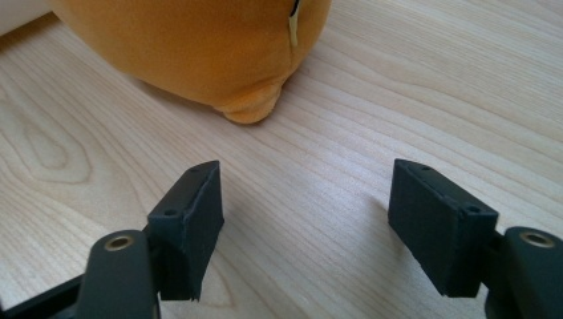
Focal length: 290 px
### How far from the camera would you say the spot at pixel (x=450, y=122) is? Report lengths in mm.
Looks like 131 mm.

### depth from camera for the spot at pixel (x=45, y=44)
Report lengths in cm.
Approximately 16.0 cm.

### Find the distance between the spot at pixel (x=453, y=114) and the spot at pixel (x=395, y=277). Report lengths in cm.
Just about 8.2 cm.

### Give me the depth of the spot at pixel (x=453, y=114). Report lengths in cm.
Looks like 13.4 cm.

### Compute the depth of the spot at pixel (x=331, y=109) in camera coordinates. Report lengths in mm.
Its depth is about 135 mm.

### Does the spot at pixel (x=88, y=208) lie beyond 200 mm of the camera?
Nope

